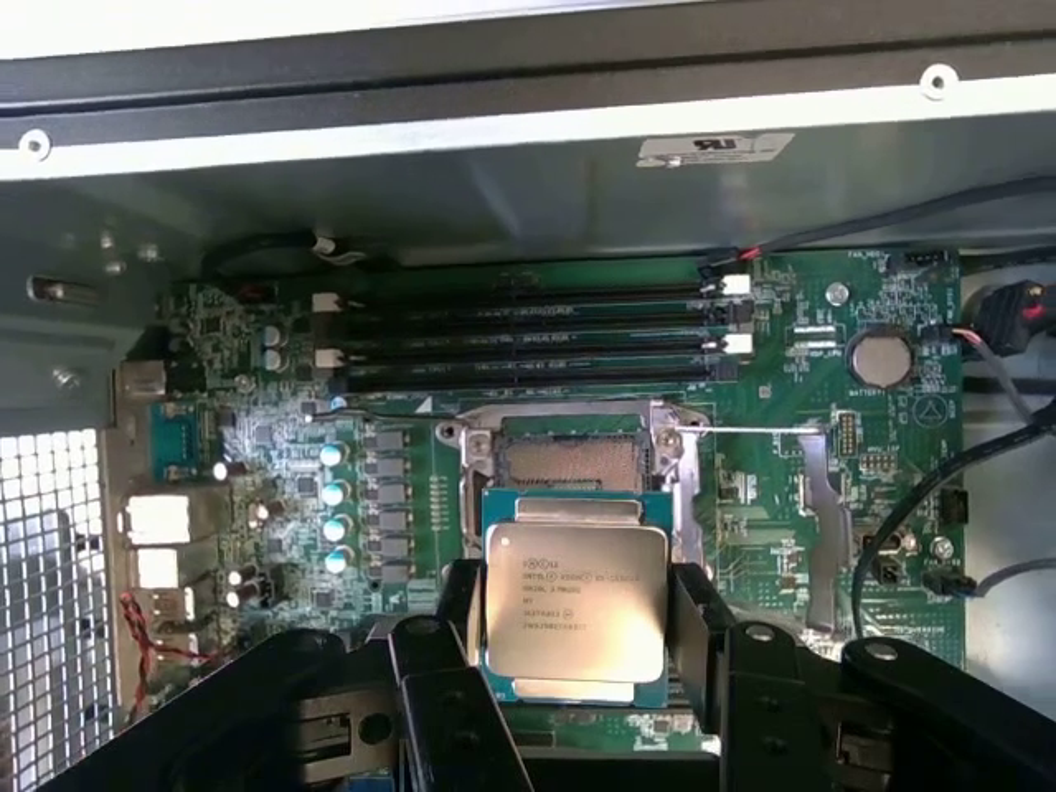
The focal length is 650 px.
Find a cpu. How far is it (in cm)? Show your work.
Position in the image: (575, 596)
Edges: (566, 699), (572, 493)
Size in the image = √((572 − 566)² + (699 − 493)²) = 206 px
Real size ≈ 4.5 cm
Distance from the camera = focal length × real size / size in the image = 650 × 4.5 / 206 = 14.2 cm
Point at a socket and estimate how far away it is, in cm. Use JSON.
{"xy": [561, 454], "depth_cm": 24.6}
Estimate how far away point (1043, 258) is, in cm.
24.5
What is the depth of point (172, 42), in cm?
10.0
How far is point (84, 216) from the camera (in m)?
0.168
